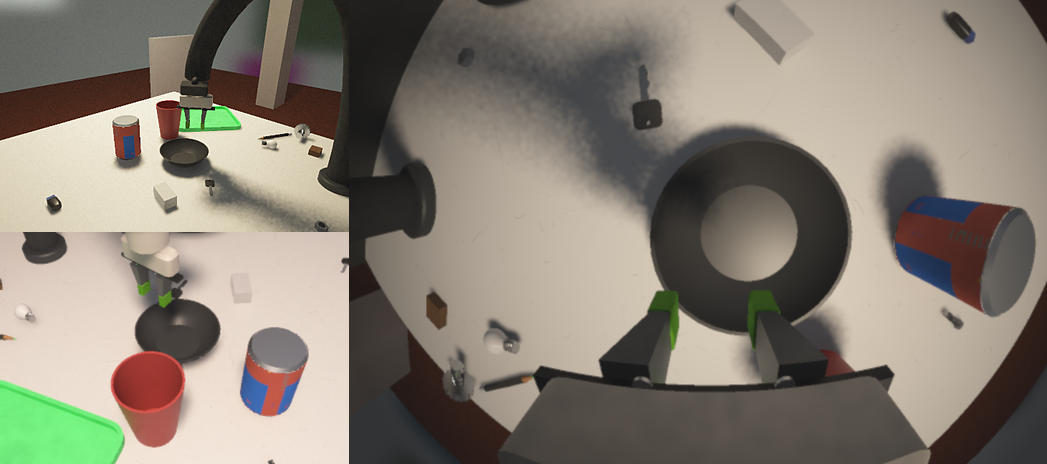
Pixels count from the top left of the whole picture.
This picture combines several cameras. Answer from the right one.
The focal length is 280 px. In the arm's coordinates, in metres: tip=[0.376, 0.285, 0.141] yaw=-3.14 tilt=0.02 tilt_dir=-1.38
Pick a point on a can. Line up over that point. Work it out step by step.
Can: at (968, 249)
Spot straight below the gripper: (713, 254)
Error right in the image: about 0.156 m
Error up in the image: about 0.020 m
Image right, in the arm's axes = (cos(yaw), sin(yaw)) = (cos(-3.14), sin(-3.14)) = (-1.000, -0.002)
Image up, in the arm's axes = (-sin(yaw), cos(yaw)) = (0.002, -1.000)
Move = error right * image right + error up * image up = 0.156 * (-1.000, -0.002) + 0.020 * (0.002, -1.000) = (-0.156, -0.020) m
Goal = tip + move = (0.376, 0.285) + (-0.156, -0.020) = (0.220, 0.265) m
Distance to move = sqrt((-0.156)^2 + (-0.020)^2) = 0.157 m
Lined up already (within 0.02 m)? 0.157 >= 0.02, so no
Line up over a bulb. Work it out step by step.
Bulb: at (499, 342)
Spot straight below the gripper: (713, 254)
Error right in the image: about -0.216 m
Error up in the image: about -0.097 m
Image right, in the arm's axes = (cos(yaw), sin(yaw)) = (cos(-3.14), sin(-3.14)) = (-1.000, -0.002)
Image up, in the arm's axes = (-sin(yaw), cos(yaw)) = (0.002, -1.000)
Move = error right * image right + error up * image up = -0.216 * (-1.000, -0.002) + (-0.097) * (0.002, -1.000) = (0.216, 0.097) m
Goal = tip + move = (0.376, 0.285) + (0.216, 0.097) = (0.592, 0.382) m
Distance to move = sqrt(0.216^2 + 0.097^2) = 0.237 m
Lined up already (within 0.02 m)? 0.237 >= 0.02, so no
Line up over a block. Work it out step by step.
Block: at (772, 24)
Spot straight below the gripper: (713, 254)
Error right in the image: about 0.042 m
Error up in the image: about 0.171 m
Image right, in the arm's axes = (cos(yaw), sin(yaw)) = (cos(-3.14), sin(-3.14)) = (-1.000, -0.002)
Image up, in the arm's axes = (-sin(yaw), cos(yaw)) = (0.002, -1.000)
Move = error right * image right + error up * image up = 0.042 * (-1.000, -0.002) + 0.171 * (0.002, -1.000) = (-0.042, -0.171) m
Goal = tip + move = (0.376, 0.285) + (-0.042, -0.171) = (0.334, 0.114) m
Distance to move = sqrt((-0.042)^2 + (-0.171)^2) = 0.176 m
Lined up already (within 0.02 m)? 0.176 >= 0.02, so no
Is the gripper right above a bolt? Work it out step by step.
Bolt: at (956, 323)
Spot straight below the gripper: (713, 254)
Error right in the image: about 0.268 m
Error up in the image: about -0.089 m
Image right, in the arm's axes = (cos(yaw), sin(yaw)) = (cos(-3.14), sin(-3.14)) = (-1.000, -0.002)
Image up, in the arm's axes = (-sin(yaw), cos(yaw)) = (0.002, -1.000)
Move = error right * image right + error up * image up = 0.268 * (-1.000, -0.002) + (-0.089) * (0.002, -1.000) = (-0.268, 0.088) m
Goal = tip + move = (0.376, 0.285) + (-0.268, 0.088) = (0.108, 0.373) m
Distance to move = sqrt((-0.268)^2 + 0.088^2) = 0.282 m
Lined up (within 0.02 m)? 0.282 >= 0.02, so no
